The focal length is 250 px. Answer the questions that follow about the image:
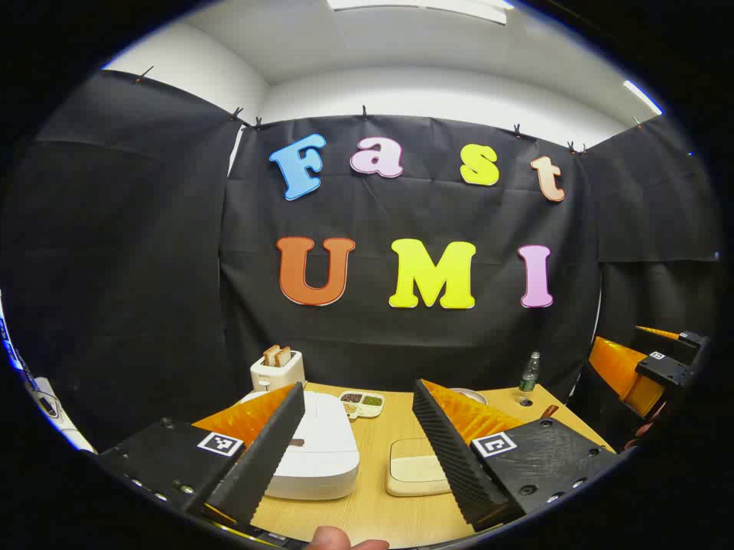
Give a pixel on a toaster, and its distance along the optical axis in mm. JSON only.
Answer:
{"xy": [276, 370], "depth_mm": 594}

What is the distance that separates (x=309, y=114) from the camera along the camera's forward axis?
0.93 metres

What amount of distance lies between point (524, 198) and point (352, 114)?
0.87 m

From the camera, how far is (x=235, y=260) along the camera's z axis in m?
0.87

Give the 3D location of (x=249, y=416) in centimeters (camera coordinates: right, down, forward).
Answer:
(-5.7, 7.7, 8.9)

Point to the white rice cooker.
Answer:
(317, 448)

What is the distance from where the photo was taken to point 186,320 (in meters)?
0.69

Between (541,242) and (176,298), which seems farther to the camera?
(541,242)

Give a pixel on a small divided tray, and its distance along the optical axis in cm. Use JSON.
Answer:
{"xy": [362, 403], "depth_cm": 66.8}

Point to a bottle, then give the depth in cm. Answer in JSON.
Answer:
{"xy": [530, 372], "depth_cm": 57.4}

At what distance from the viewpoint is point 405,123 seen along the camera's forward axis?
88.2 cm

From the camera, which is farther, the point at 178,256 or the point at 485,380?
the point at 485,380

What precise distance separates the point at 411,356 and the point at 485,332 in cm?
30.7

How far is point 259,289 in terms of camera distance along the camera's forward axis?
0.88m

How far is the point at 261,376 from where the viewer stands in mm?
572

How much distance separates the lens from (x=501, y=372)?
82.2 cm

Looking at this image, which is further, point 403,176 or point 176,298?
point 403,176

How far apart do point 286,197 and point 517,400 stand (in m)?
1.23

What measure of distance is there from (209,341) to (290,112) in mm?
1263

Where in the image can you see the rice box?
(414,465)

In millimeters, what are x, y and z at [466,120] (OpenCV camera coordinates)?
(494, -877, 905)

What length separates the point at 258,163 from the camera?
0.91 metres
